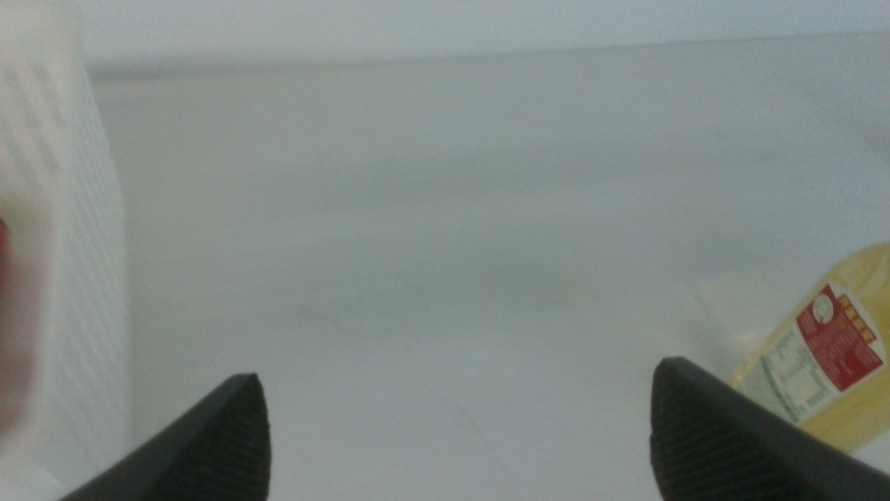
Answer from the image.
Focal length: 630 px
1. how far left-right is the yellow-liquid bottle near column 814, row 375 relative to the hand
Right 16.7 cm.
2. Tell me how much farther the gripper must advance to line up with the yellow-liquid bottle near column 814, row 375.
14.9 cm.
